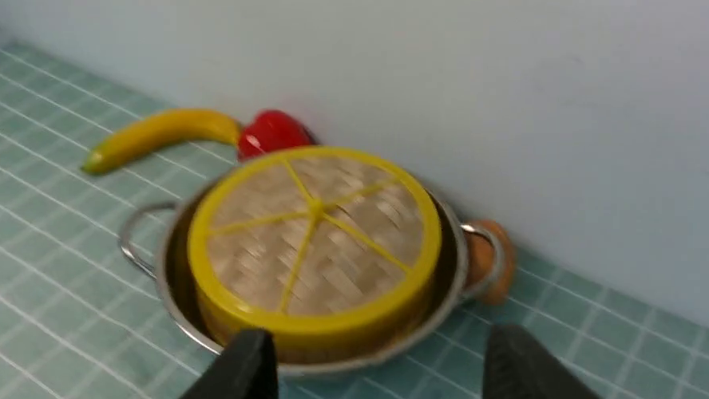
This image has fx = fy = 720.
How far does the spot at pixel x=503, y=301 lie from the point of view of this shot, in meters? Approx. 0.664 m
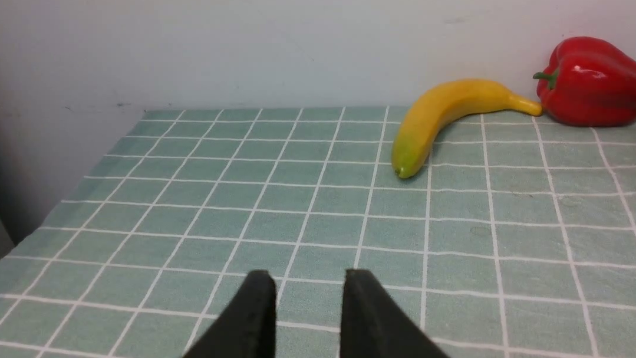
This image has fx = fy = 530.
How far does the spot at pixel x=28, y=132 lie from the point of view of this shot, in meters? Approx. 0.686 m
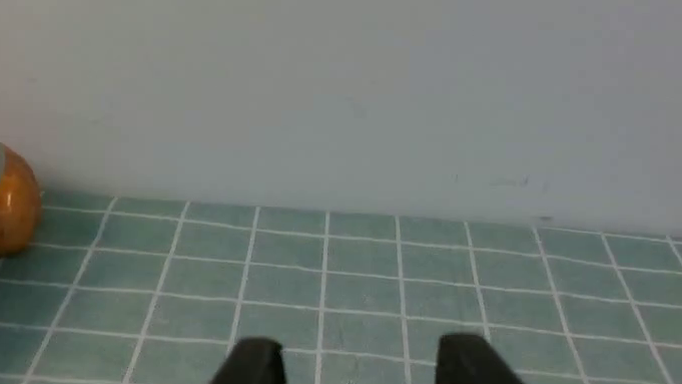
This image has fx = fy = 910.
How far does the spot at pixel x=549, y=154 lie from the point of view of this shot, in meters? Approx. 0.587 m
